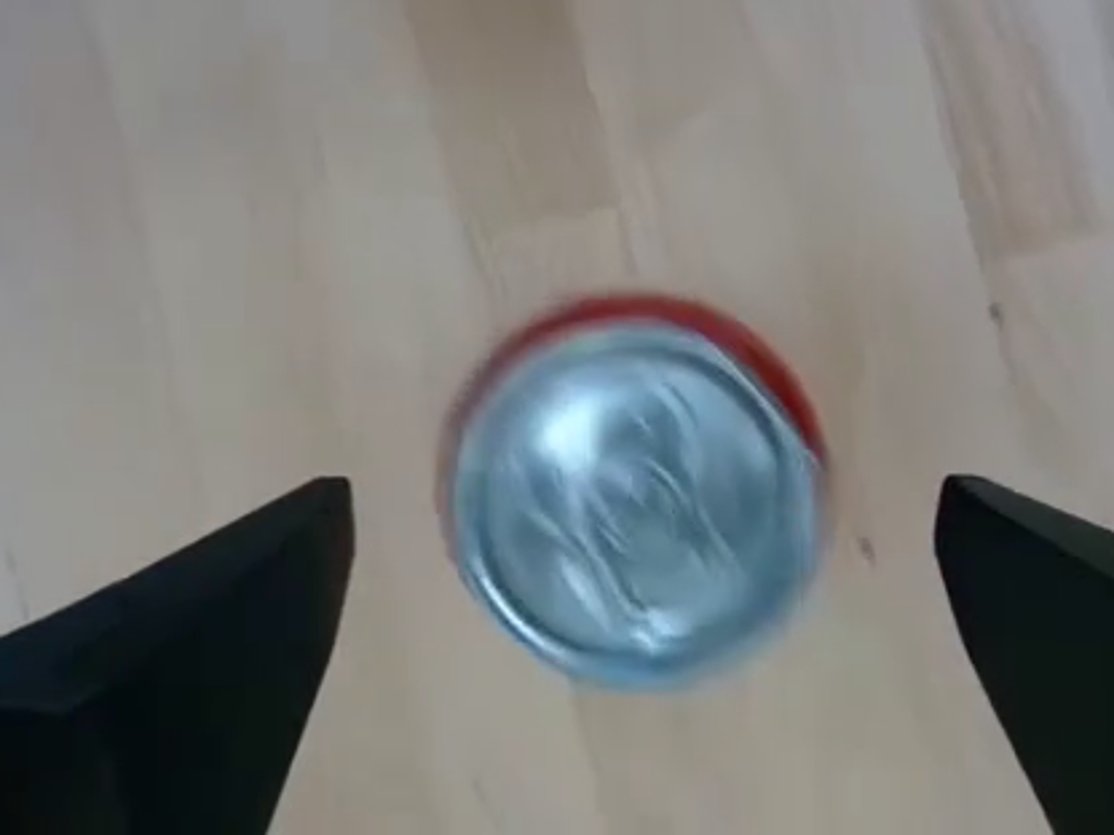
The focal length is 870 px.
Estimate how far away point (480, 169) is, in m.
0.249
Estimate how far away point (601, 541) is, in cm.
23.9
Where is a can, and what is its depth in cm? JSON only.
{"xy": [635, 442], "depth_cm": 23.8}
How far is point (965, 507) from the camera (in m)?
0.100
